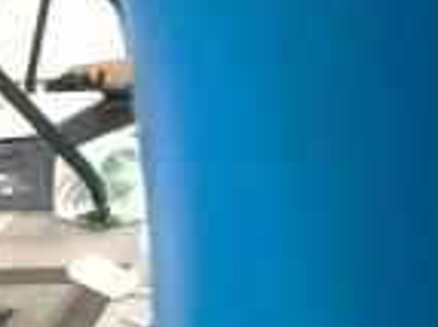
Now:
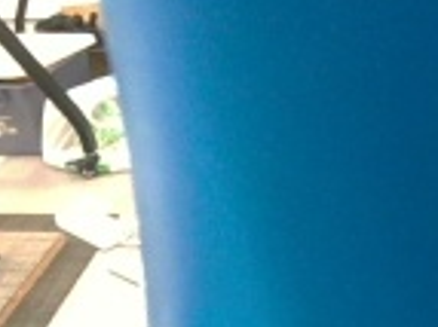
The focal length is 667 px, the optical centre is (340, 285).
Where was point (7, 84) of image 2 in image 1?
[19, 142]
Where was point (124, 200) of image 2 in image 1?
[134, 249]
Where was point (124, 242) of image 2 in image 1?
[135, 291]
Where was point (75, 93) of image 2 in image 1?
[84, 148]
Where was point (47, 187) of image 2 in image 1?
[59, 241]
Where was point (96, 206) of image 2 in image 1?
[108, 256]
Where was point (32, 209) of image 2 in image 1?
[45, 262]
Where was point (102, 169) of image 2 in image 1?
[112, 221]
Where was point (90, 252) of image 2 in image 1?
[102, 302]
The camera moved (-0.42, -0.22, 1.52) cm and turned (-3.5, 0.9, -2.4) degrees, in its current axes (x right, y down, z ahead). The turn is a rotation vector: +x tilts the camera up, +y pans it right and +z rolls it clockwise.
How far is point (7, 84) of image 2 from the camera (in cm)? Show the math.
In image 1: (19, 142)
Lens distortion: small
With the camera's turn undone = (19, 142) rotated by (3.5, -0.9, 2.4) degrees = (8, 84)
Disparity in x = 8 − 7 = 1 px, too small to triangulate
Depth ≈ 251.0 cm
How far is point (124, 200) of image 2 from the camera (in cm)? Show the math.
In image 1: (134, 249)
Lens distortion: small
With the camera's turn undone = (134, 249) rotated by (3.5, -0.9, 2.4) degrees = (124, 199)
Disparity in y = 199 − 200 = -1 px, too small to triangulate
Depth ≈ 209.9 cm
